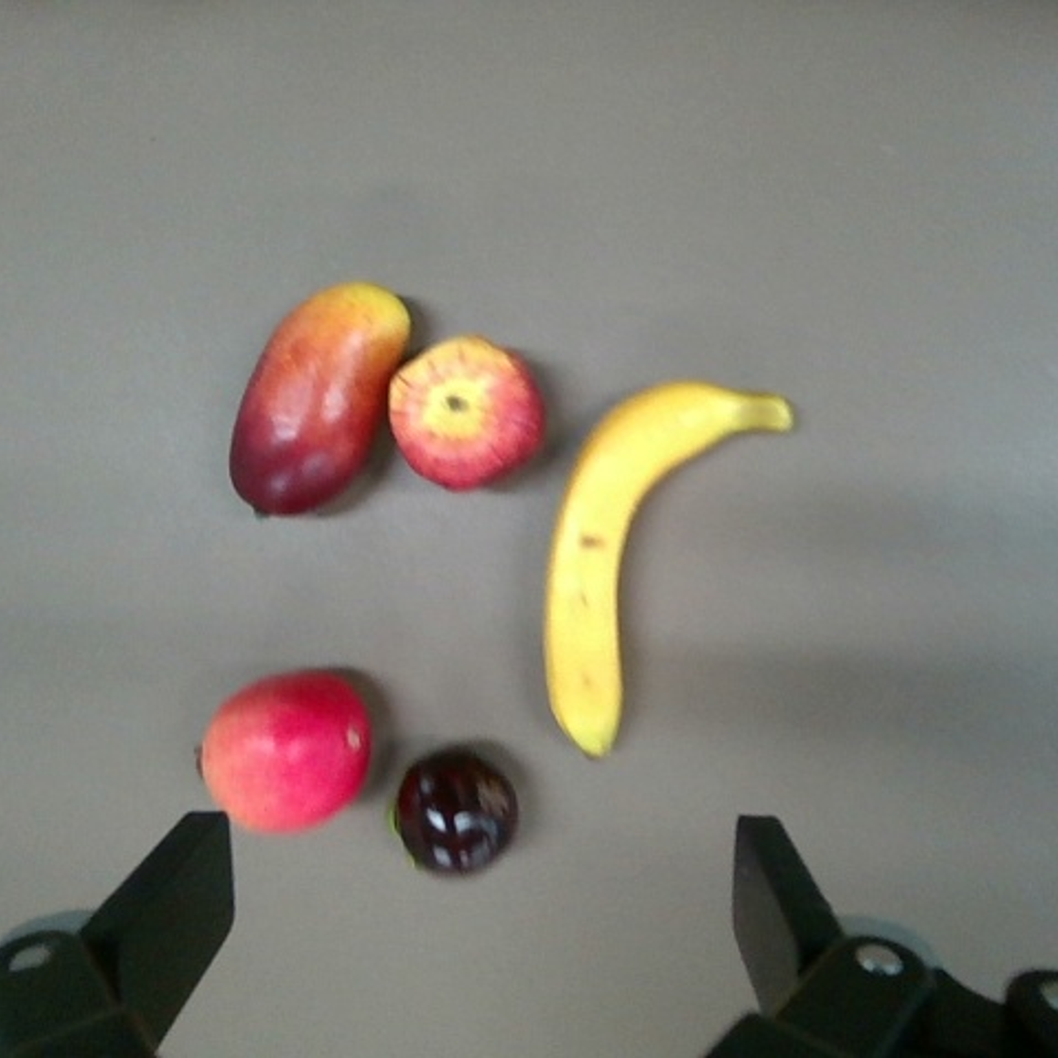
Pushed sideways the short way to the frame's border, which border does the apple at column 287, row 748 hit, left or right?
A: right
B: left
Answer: B
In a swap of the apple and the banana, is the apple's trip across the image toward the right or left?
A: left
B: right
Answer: B
